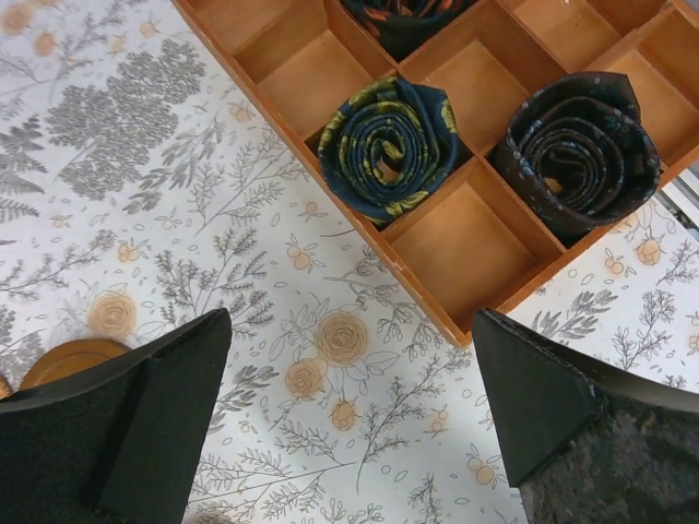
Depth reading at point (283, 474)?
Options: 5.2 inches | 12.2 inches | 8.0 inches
12.2 inches

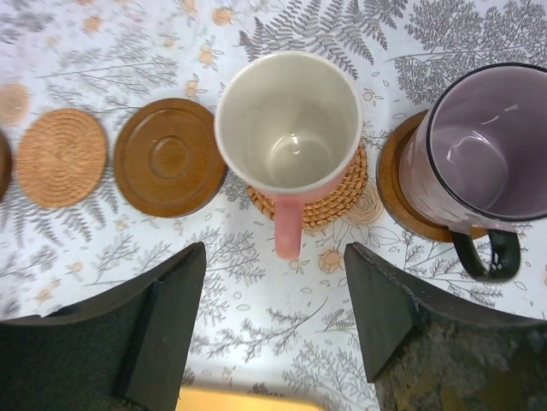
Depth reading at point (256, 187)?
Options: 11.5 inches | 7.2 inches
7.2 inches

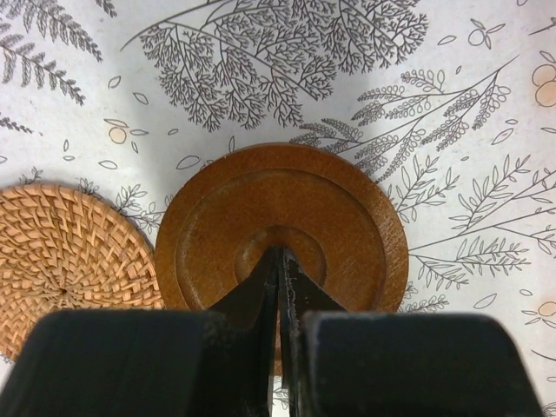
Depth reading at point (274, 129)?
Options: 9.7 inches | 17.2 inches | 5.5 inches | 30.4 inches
5.5 inches

